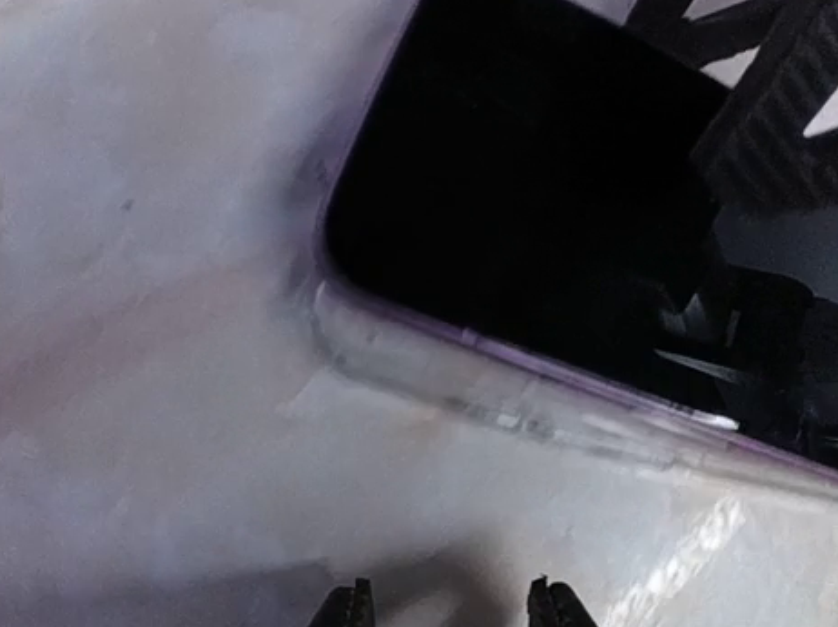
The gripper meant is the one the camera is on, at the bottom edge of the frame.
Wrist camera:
How big is the sideways gap from the hand to the phone at x=519, y=211, and which way (cm)?
Right: 1.1 centimeters
How much more must the gripper move forward for its fingers to be level with the phone at x=519, y=211 (cm)?
Approximately 3.6 centimeters
Gripper vs the phone at x=519, y=211 in the camera picture: move up or move down to point straight at it?
Up
